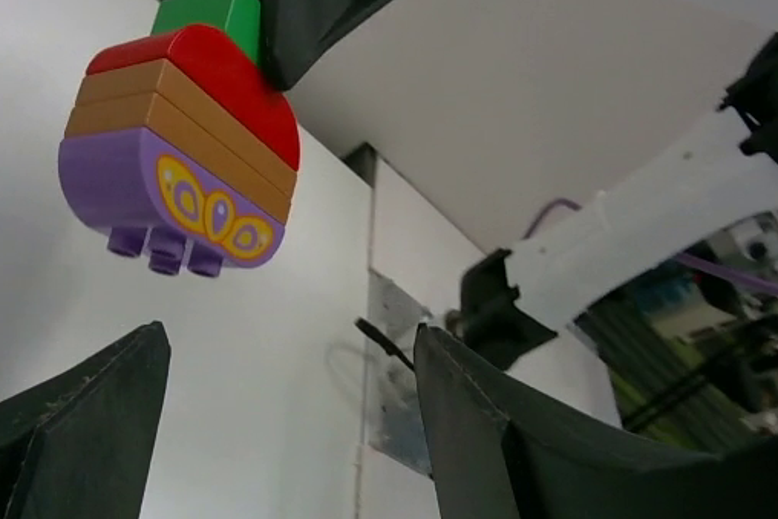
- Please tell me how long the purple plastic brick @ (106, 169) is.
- Roughly 5.6cm
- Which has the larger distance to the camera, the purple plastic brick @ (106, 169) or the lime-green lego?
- The lime-green lego
